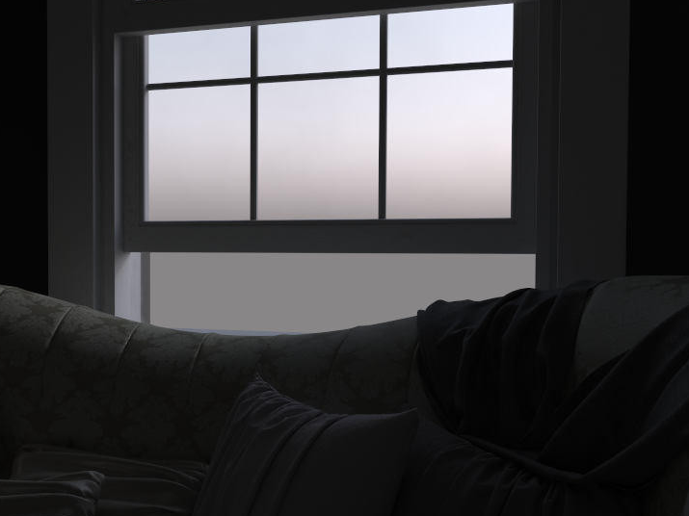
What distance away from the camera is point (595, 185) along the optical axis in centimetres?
233

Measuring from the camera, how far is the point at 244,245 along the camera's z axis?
273 centimetres

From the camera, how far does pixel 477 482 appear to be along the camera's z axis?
1532 millimetres

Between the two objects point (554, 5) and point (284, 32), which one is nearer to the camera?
point (554, 5)

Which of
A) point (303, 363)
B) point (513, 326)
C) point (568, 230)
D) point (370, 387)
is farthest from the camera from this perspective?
point (568, 230)

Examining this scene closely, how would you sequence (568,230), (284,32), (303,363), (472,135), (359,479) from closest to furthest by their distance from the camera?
(359,479), (303,363), (568,230), (472,135), (284,32)

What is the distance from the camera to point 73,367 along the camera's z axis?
221 cm

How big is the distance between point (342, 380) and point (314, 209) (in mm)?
836

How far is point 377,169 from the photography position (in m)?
2.63

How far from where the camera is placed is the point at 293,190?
8.91 ft

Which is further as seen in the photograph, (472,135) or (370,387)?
(472,135)

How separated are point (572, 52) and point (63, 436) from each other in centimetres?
169

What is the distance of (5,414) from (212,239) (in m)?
0.86

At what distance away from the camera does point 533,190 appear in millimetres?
2463

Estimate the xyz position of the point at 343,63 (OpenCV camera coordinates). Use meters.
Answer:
(0.00, -0.60, 2.66)

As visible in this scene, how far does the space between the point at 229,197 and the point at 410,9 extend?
0.82 meters

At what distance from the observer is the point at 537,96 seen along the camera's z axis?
8.07ft

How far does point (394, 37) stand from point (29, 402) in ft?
4.88

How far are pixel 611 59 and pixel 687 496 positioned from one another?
1.44 meters

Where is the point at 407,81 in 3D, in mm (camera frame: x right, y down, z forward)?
(189, -534, 2603)

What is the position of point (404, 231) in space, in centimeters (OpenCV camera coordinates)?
(18, -8, 258)

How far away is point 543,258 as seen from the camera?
2.40m

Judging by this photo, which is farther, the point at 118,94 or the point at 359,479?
the point at 118,94
